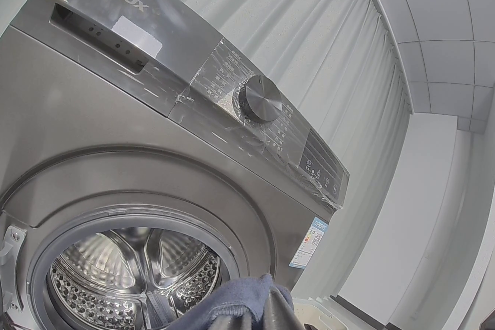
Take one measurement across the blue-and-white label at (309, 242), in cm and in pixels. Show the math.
Actual size ≈ 11.3 cm
Edge pixels: (296, 267), (322, 220)
Apparent size = sqrt((322 - 296)^2 + (267 - 220)^2) = 54 px
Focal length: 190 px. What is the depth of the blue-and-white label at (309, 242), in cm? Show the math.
Depth = focal length * actual size / apparent size = 190 * 11.3 / 54 = 39.8 cm
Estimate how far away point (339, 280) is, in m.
2.03
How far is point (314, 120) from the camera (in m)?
1.12
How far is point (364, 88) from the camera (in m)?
1.39
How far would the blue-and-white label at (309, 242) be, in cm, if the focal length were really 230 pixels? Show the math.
Depth = focal length * actual size / apparent size = 230 * 11.3 / 54 = 48.1 cm
